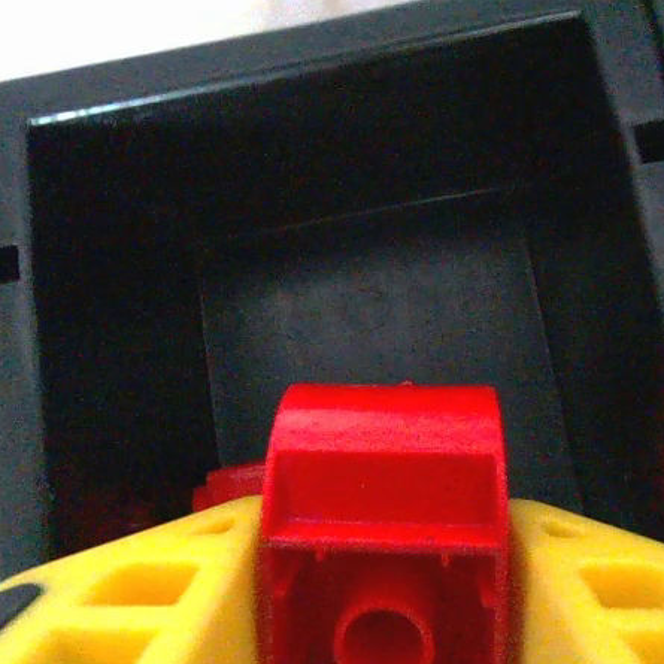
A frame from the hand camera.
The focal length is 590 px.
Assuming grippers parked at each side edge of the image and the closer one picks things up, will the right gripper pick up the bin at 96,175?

no

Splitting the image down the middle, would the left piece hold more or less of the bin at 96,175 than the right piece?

more

